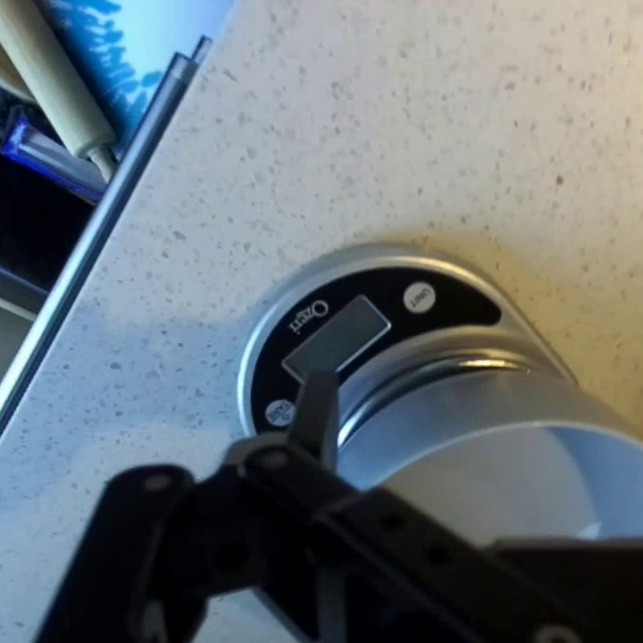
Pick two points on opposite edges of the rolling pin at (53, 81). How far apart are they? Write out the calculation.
Real span ≈ 6.1 cm
Edges: (32, 95), (75, 68)
Span in pixels = √((75 - 32)² + (95 - 68)²) = 51 px
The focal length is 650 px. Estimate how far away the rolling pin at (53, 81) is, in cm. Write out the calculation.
Distance = focal length · real span / span in pixels = 650 · 6.1 / 51 = 77.7 cm
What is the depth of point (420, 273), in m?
0.307
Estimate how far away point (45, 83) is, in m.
0.789
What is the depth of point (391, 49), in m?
0.278
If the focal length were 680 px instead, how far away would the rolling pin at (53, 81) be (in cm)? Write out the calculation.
Distance = focal length · real span / span in pixels = 680 · 6.1 / 51 = 81.3 cm
